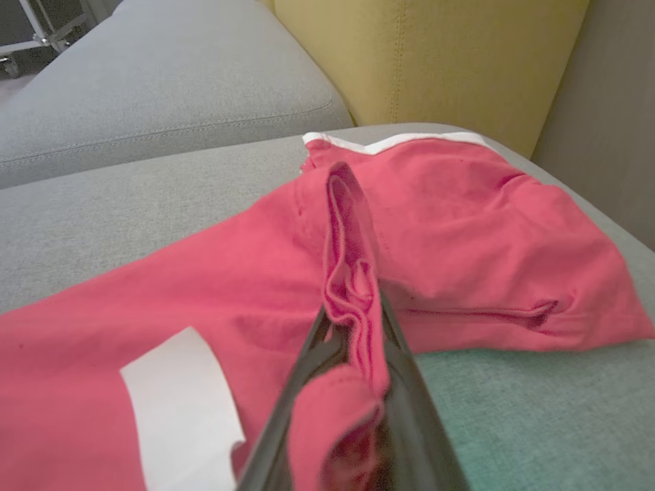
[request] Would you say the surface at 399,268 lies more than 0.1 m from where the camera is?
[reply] yes
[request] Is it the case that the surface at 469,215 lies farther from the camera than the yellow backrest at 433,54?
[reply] no
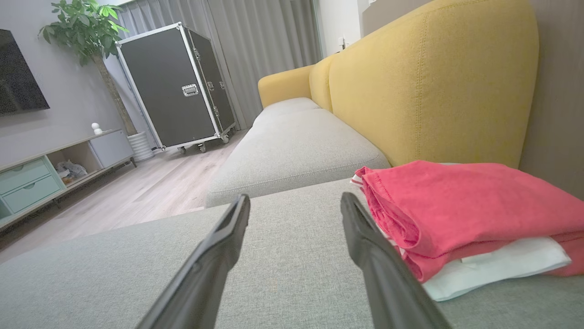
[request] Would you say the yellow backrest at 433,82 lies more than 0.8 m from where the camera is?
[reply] no
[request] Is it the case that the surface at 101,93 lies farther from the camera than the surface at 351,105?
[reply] yes
